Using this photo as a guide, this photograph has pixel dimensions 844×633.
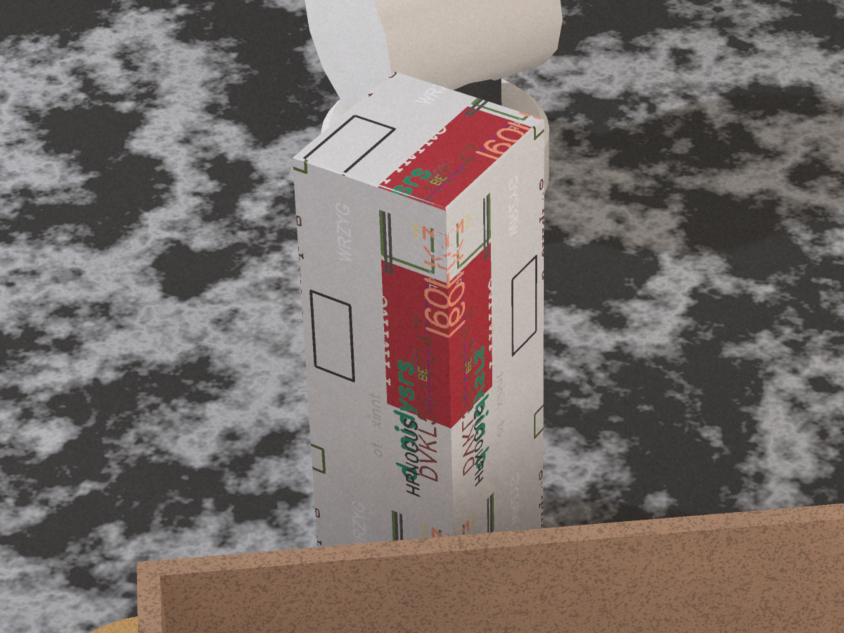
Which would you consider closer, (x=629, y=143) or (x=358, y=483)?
(x=358, y=483)

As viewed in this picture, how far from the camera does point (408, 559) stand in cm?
95.8

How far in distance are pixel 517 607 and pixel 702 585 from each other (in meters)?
0.068

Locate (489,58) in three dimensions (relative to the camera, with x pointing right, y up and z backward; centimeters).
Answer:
(3.2, 12.2, -127.3)

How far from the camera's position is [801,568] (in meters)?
0.979

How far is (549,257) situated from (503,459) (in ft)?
0.761

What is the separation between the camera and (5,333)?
126.3 cm

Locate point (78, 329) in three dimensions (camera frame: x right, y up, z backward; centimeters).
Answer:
(-16.1, -0.6, -126.4)

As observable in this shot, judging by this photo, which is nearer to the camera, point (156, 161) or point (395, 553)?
point (395, 553)

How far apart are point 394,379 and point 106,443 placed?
0.207m

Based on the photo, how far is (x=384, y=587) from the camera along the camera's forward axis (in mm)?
965

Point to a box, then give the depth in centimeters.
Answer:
[423, 315], 101.0 centimeters

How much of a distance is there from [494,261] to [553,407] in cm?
20.0

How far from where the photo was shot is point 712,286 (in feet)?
4.196

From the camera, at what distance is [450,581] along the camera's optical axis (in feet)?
3.170

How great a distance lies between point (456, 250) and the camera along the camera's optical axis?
0.992 metres

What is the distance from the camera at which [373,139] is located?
1011 millimetres

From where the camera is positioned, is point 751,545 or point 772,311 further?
point 772,311
